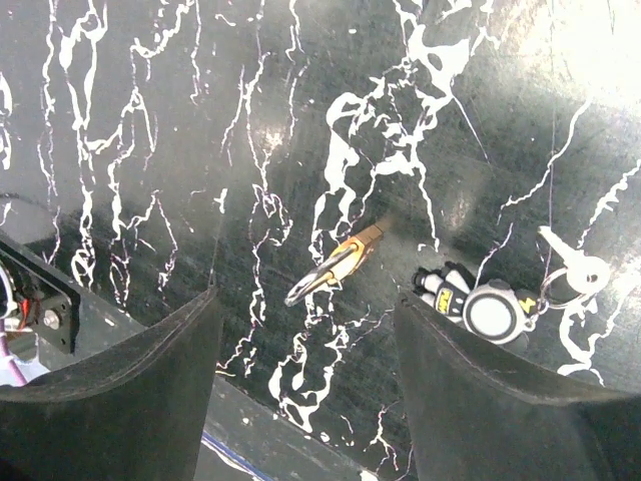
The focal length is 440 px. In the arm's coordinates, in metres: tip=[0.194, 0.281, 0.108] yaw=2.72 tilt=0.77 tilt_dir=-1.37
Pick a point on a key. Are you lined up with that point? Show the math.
Key: at (587, 276)
Where the gripper would land if lowered straight down: (370, 243)
Error right in the image ≈ 0.095 m
Error up in the image ≈ -0.008 m
Image right, in the arm's axes = (cos(yaw), sin(yaw)) = (cos(2.72), sin(2.72)) = (-0.912, 0.409)
Image up, in the arm's axes = (-sin(yaw), cos(yaw)) = (-0.409, -0.912)
Move = error right * image right + error up * image up = 0.095 * (-0.912, 0.409) + (-0.008) * (-0.409, -0.912) = (-0.083, 0.046) m
Target = tip + move = (0.194, 0.281) + (-0.083, 0.046) = (0.111, 0.327) m
Length of the move = sqrt((-0.083)^2 + 0.046^2) = 0.095 m
Lined up (within 0.02 m)? 0.095 >= 0.02, so no
